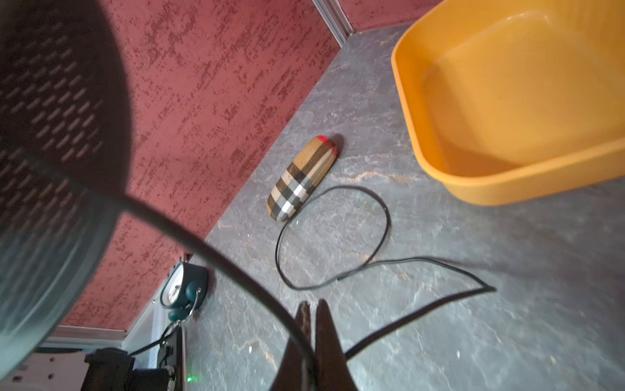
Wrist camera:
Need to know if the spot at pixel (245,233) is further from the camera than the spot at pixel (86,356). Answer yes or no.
yes
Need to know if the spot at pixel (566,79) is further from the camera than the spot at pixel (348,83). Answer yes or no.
no
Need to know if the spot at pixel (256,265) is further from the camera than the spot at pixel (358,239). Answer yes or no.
yes
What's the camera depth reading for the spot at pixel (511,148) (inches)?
8.2 inches
